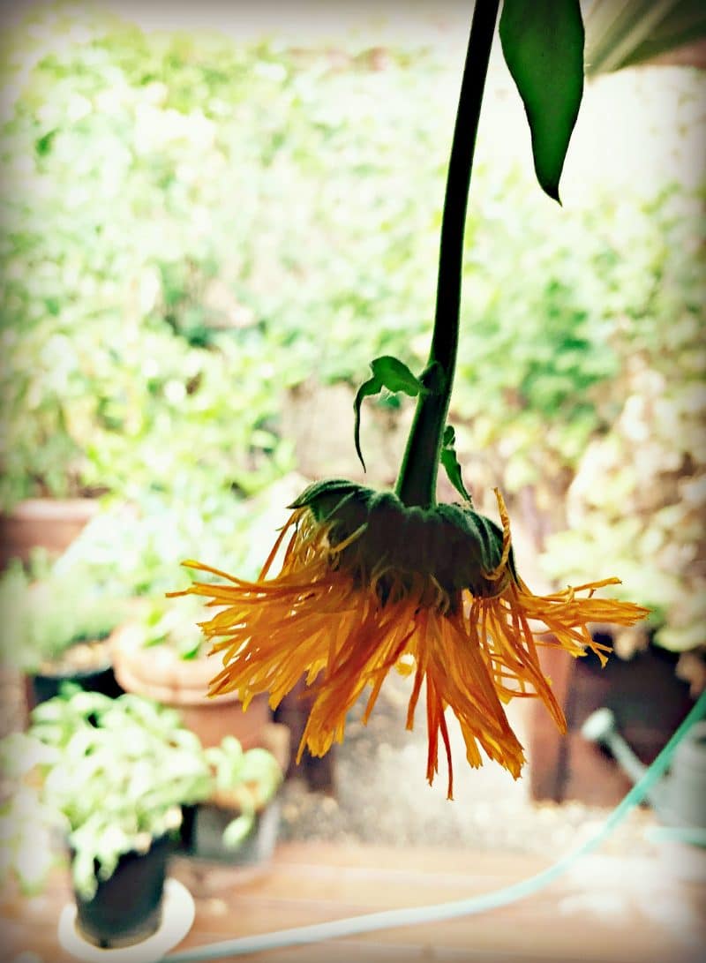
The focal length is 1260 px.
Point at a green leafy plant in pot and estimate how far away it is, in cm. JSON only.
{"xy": [237, 805], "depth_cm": 211.4}
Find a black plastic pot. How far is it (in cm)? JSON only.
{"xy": [127, 899], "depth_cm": 196.2}
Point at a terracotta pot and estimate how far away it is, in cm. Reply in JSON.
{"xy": [186, 690], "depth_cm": 202.0}
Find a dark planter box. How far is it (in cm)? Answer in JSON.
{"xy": [630, 706], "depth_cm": 215.9}
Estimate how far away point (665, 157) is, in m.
2.021
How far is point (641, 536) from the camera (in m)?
2.137
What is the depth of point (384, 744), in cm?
224.5
